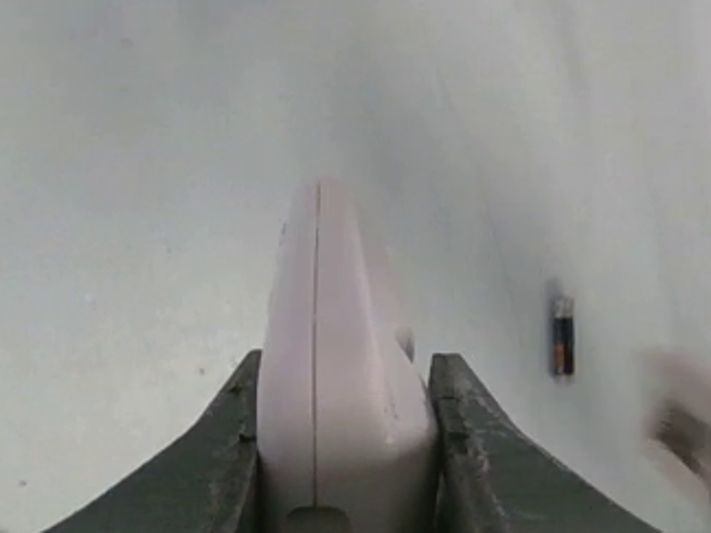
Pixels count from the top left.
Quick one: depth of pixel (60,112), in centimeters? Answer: about 34.6 centimeters
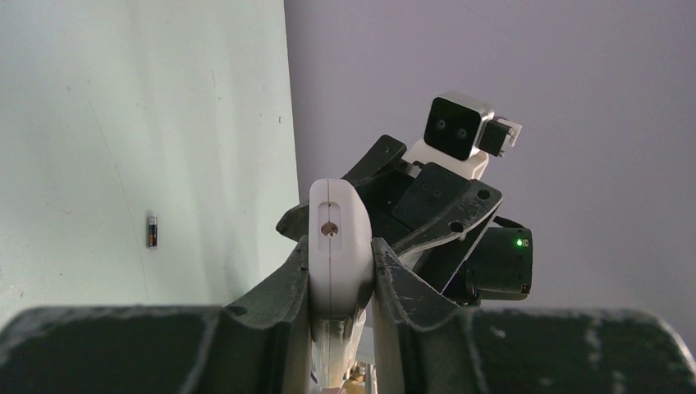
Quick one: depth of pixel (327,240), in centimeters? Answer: about 11.0 centimeters
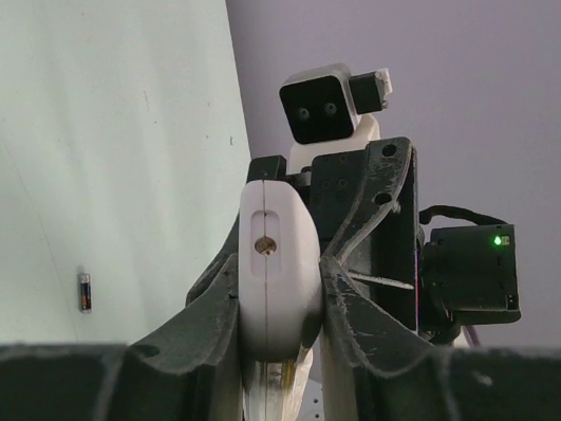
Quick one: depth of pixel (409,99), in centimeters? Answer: about 74.7 centimeters
